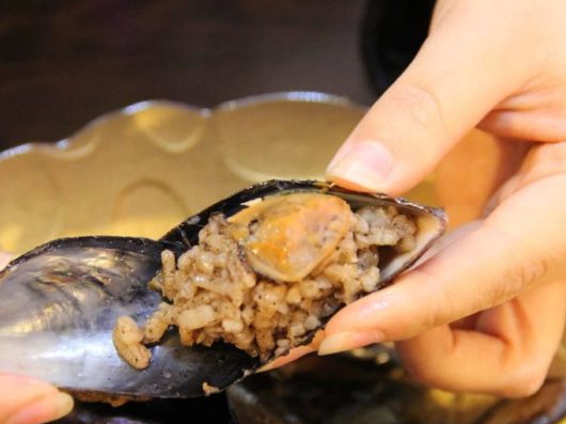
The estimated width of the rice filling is 34 mm.
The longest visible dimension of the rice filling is 78 mm.
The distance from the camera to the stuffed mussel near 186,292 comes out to 250 mm.
